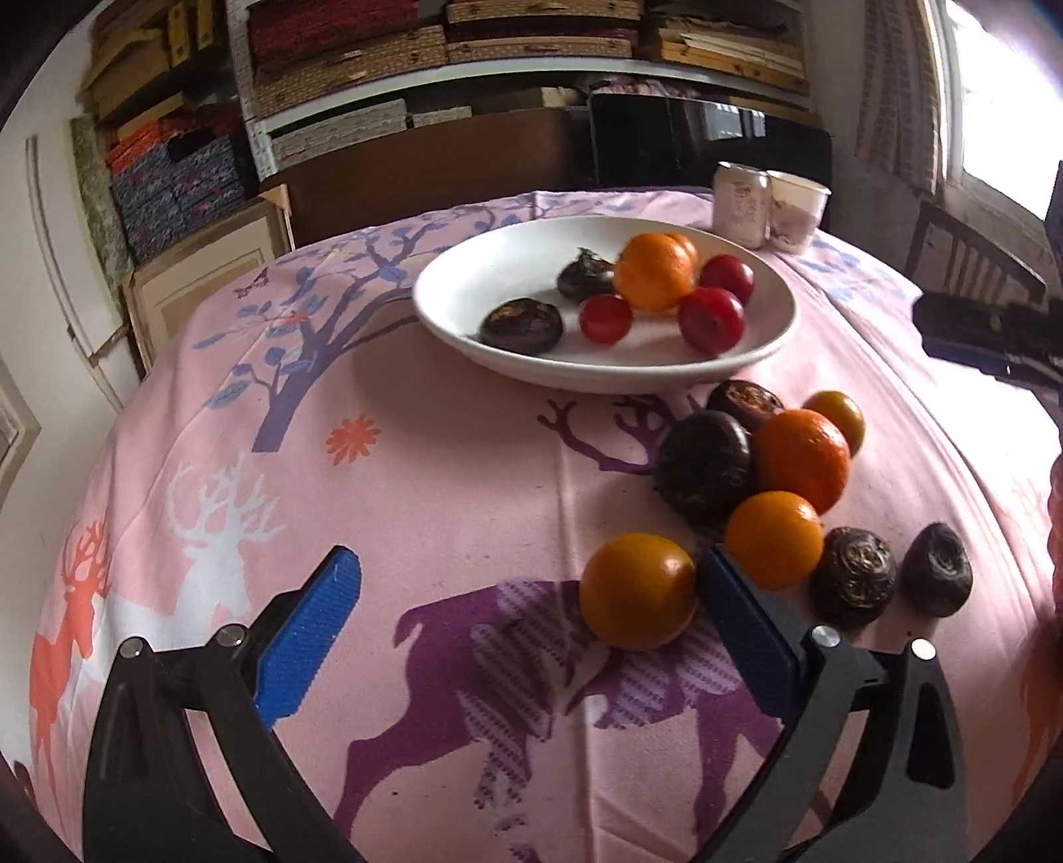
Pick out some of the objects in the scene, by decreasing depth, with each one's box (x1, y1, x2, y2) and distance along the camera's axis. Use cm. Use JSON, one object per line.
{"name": "silver can", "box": [712, 162, 771, 250], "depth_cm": 32.2}
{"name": "white cup", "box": [767, 171, 831, 255], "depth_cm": 30.6}
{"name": "white plate", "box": [413, 216, 799, 394], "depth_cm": 26.8}
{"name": "dark dried fruit", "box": [557, 248, 614, 304], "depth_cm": 25.1}
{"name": "red round fruit", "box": [699, 254, 755, 307], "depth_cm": 22.5}
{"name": "dark dried fruit", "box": [478, 298, 563, 355], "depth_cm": 21.3}
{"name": "red round fruit", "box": [579, 295, 633, 346], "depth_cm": 21.2}
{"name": "red round fruit", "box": [678, 287, 746, 358], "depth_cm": 19.3}
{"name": "orange fruit", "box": [613, 234, 696, 313], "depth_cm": 19.2}
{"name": "dark dried fruit", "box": [706, 380, 785, 433], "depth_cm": 16.8}
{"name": "orange fruit", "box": [803, 391, 866, 456], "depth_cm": 14.4}
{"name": "dark dried fruit", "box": [654, 411, 754, 527], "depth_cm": 14.0}
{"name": "orange fruit", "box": [753, 409, 850, 514], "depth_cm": 12.4}
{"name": "orange fruit", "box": [724, 491, 824, 591], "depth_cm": 11.0}
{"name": "orange fruit", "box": [579, 533, 696, 651], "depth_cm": 10.5}
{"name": "dark dried fruit", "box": [809, 527, 898, 629], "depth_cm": 10.2}

